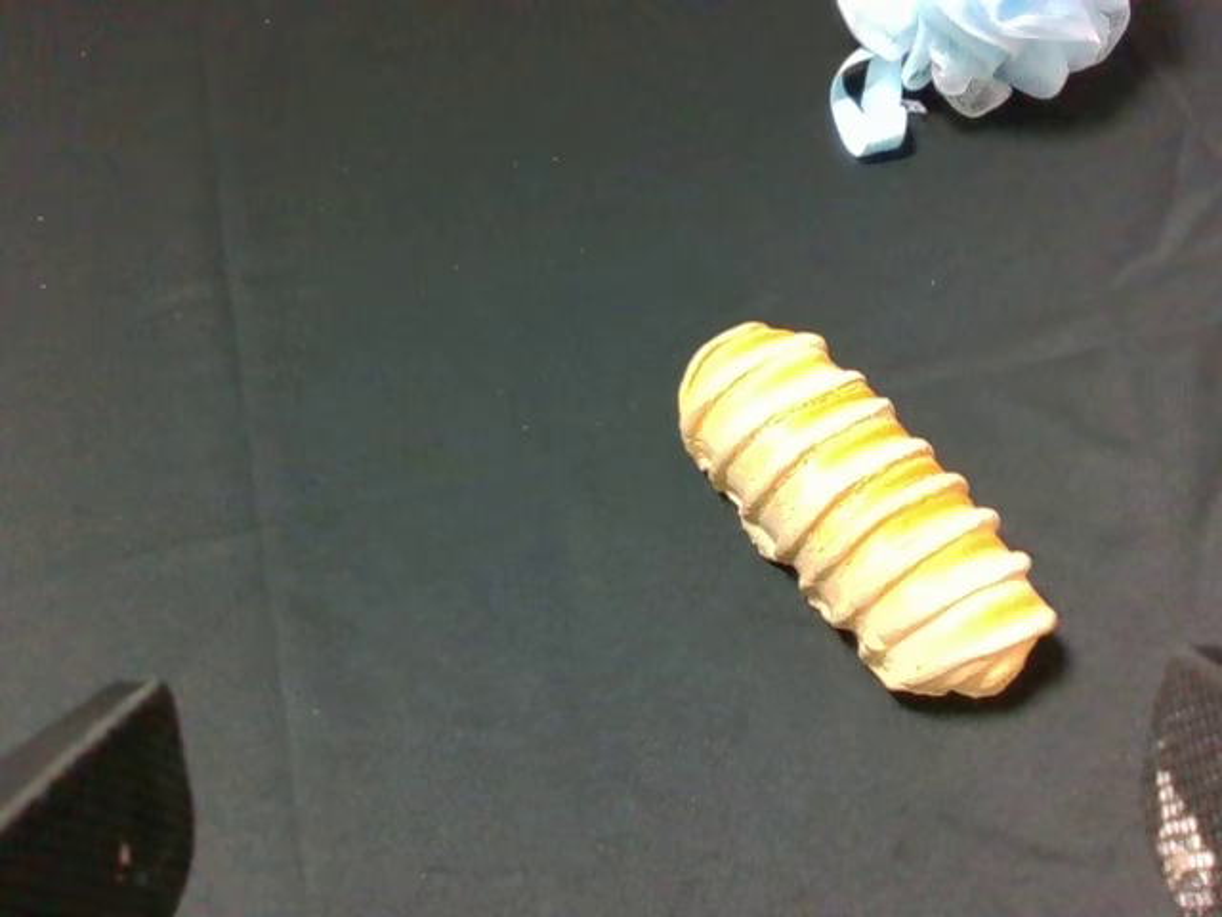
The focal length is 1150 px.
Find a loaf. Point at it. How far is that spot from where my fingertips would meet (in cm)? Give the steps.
Where the fingertips would meet: pixel (655, 746), depth ≈ 12.4 cm
Loaf: pixel (867, 507), depth ≈ 35.6 cm
Forward = object depth − fingertip depth = 35.6 − 12.4 = 23.2 cm
Right of the fingertips ≈ 7.2 cm
Down from the fingertips ≈ -1.7 cm
Distance = √(forward² + right² + down²) = √(23.2² + 7.2² + (-1.7)²) = 24.4 cm
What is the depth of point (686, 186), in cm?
48.1
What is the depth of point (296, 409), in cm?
42.1
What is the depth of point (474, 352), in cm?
43.5
